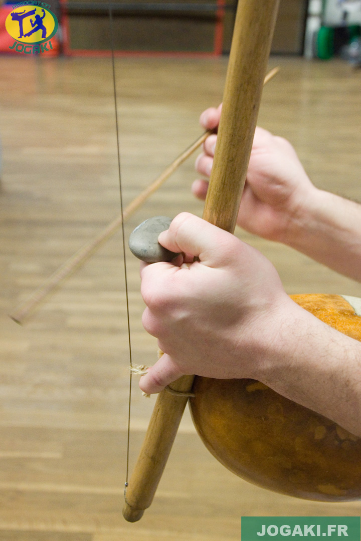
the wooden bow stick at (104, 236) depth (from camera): 29 in
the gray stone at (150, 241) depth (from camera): 26 in
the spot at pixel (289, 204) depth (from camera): 35 in
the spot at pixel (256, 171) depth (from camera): 34 in
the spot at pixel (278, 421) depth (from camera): 27 in
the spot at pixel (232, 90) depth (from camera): 23 in
